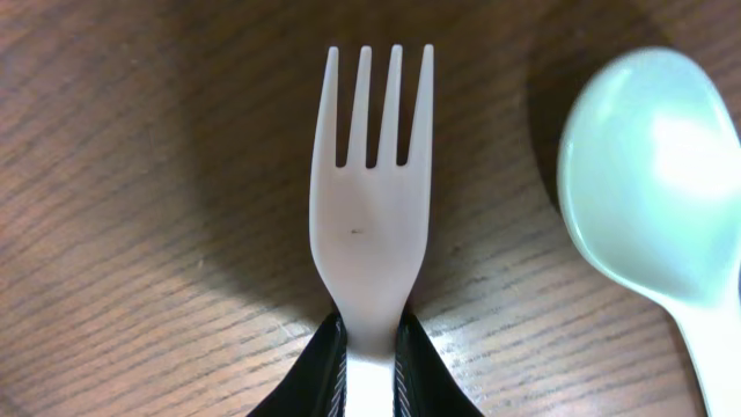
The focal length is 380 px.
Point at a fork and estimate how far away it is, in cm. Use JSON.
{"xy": [368, 202], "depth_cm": 8.1}
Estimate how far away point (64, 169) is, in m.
0.085
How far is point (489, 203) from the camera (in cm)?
8.3
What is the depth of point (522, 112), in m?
0.076
